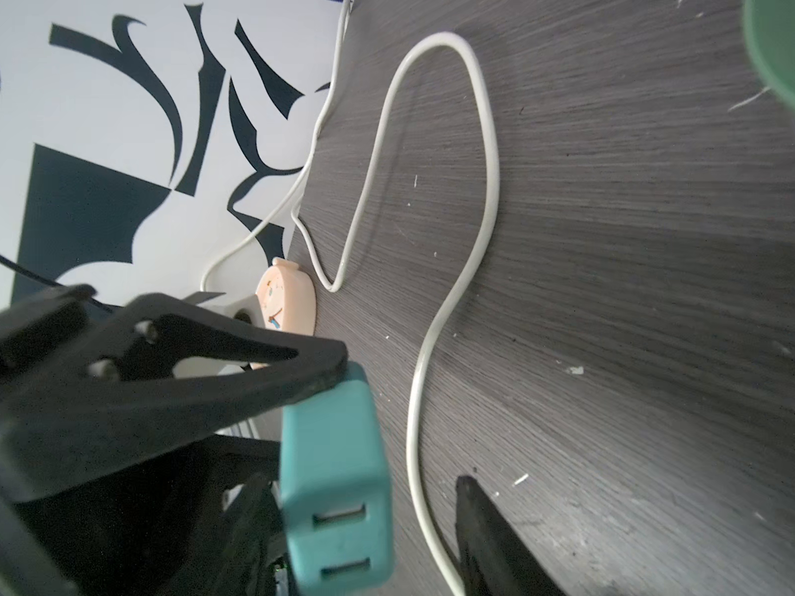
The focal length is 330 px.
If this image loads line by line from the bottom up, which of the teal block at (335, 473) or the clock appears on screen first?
The teal block.

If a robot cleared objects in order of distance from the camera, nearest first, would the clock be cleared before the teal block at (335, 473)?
No.

